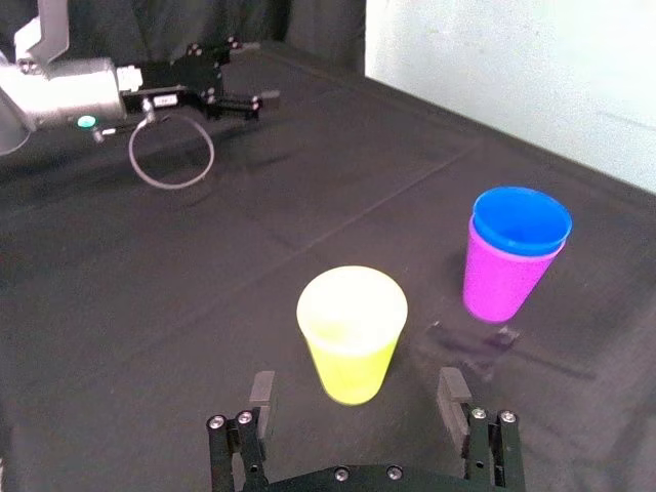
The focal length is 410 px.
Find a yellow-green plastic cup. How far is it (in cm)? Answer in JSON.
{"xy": [352, 312], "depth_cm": 27.2}
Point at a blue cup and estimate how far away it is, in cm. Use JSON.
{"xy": [520, 220], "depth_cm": 30.8}
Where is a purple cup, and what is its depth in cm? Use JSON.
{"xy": [499, 277], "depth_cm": 28.2}
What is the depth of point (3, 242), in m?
0.416
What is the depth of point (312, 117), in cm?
59.8
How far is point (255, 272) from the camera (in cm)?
37.5
